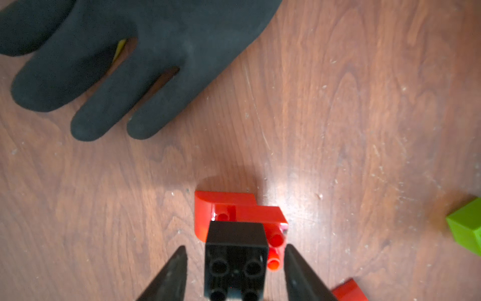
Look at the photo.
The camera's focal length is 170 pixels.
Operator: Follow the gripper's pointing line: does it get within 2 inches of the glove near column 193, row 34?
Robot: nope
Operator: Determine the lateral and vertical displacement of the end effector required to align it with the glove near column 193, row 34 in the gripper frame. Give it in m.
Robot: To line the gripper up with the glove near column 193, row 34 in its own frame, it should move 0.02 meters left and 0.10 meters up.
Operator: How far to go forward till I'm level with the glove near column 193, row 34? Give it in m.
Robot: The gripper's remaining advance to be level with the glove near column 193, row 34 is 0.05 meters.
